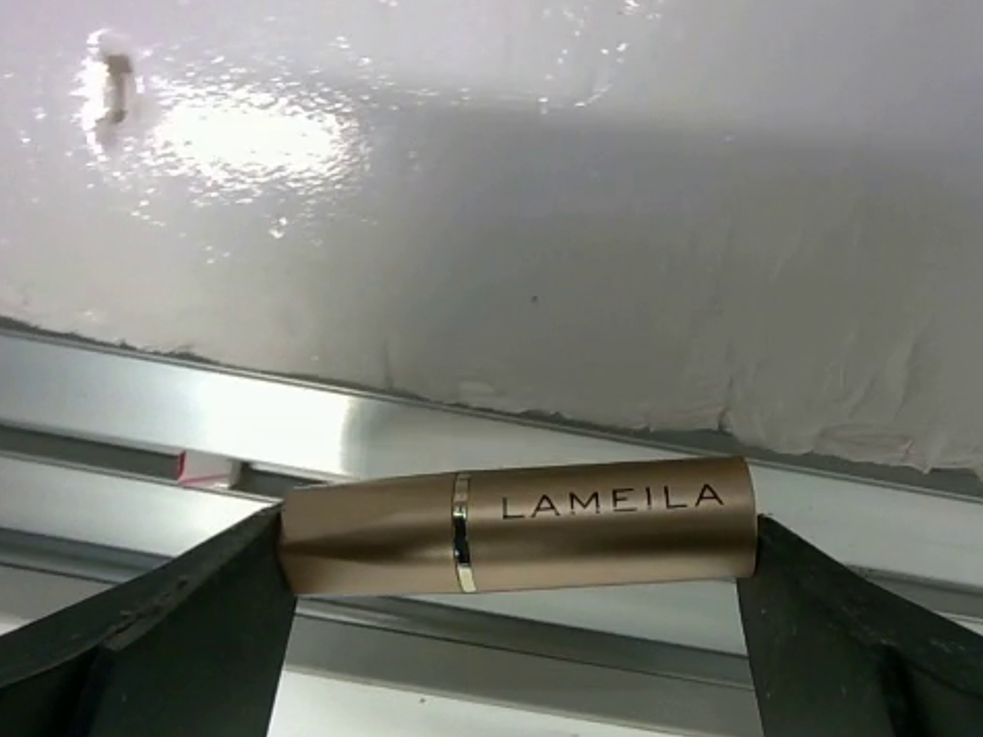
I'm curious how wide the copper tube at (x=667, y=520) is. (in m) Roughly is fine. 0.02
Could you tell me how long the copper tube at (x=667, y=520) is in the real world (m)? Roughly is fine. 0.08
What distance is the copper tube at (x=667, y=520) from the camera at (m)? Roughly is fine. 0.13
